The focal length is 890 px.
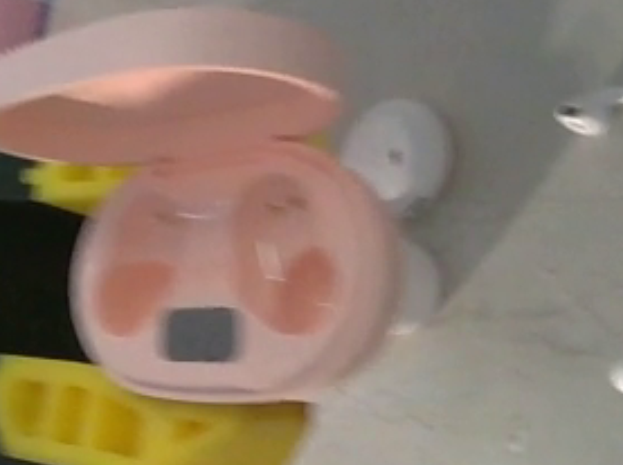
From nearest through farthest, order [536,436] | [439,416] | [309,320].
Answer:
[309,320] → [536,436] → [439,416]

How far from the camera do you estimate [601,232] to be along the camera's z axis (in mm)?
316

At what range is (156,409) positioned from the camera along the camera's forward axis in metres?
0.15

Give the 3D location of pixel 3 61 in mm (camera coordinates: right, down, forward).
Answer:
(-44, -25, 122)

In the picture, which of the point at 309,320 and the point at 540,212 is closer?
the point at 309,320

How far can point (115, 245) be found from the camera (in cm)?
15.2

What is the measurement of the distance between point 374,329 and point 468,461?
8.84 inches

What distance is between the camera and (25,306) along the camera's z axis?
0.622 ft

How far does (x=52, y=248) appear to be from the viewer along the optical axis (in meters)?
0.19

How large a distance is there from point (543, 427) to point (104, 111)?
0.23 meters

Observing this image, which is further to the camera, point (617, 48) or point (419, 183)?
point (419, 183)

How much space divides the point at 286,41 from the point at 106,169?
64 mm

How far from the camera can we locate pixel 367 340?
0.422 feet

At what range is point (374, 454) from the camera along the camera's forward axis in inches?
14.53

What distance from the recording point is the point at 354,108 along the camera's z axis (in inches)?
16.35

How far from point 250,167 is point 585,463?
210mm

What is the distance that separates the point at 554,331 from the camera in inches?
12.65

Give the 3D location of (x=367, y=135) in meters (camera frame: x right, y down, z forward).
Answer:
(0.021, -0.039, 0.375)

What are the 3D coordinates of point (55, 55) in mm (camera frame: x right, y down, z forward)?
(-34, -24, 115)

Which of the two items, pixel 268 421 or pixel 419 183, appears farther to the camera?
pixel 419 183

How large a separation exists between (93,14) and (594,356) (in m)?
0.47

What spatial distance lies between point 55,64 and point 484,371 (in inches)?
10.02

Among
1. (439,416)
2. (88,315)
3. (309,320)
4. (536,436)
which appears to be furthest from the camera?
(439,416)
